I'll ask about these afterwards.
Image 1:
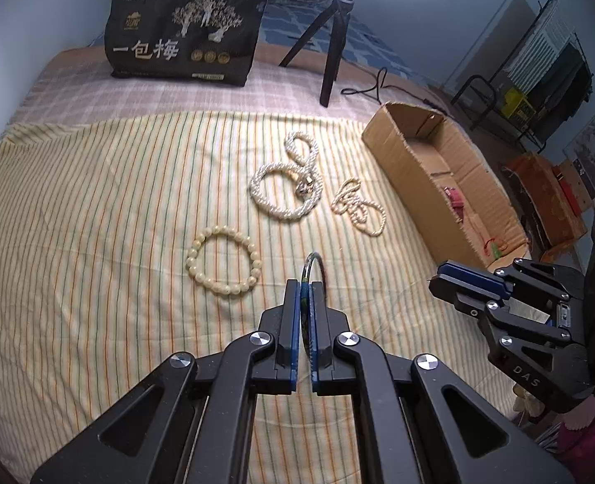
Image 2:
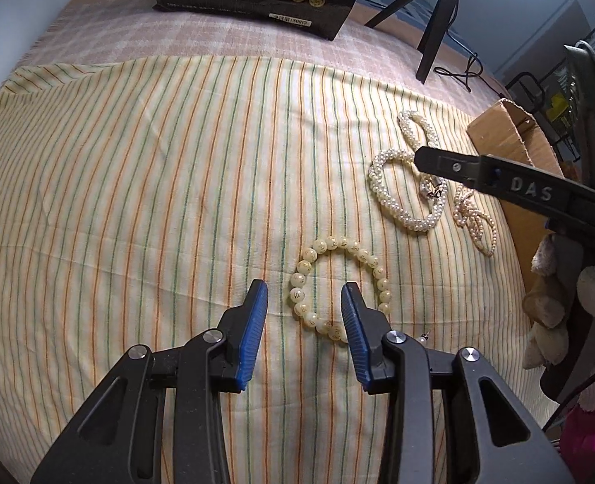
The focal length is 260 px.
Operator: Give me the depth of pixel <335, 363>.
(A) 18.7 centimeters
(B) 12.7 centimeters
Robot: B
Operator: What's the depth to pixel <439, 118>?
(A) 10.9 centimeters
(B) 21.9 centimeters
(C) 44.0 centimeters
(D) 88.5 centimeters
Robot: B
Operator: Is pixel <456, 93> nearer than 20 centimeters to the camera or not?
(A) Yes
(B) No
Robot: B
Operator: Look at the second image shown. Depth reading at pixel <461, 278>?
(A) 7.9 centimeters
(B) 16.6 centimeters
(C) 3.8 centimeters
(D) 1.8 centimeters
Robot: B
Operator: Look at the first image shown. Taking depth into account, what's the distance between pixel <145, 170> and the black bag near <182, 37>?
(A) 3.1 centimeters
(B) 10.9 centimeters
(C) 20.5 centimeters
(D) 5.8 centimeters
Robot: C
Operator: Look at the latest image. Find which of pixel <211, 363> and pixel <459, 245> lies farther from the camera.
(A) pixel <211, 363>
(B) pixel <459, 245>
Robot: B
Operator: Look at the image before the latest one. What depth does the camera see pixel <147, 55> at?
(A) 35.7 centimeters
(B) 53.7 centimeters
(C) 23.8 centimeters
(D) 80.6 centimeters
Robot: C
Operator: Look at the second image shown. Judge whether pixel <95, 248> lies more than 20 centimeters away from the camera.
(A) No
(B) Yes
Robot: A
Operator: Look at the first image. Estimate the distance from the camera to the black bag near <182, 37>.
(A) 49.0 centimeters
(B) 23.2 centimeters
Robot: B
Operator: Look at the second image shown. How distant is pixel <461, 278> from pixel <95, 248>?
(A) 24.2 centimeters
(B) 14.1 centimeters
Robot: A
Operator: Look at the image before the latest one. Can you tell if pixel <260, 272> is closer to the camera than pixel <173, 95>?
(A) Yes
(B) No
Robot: A
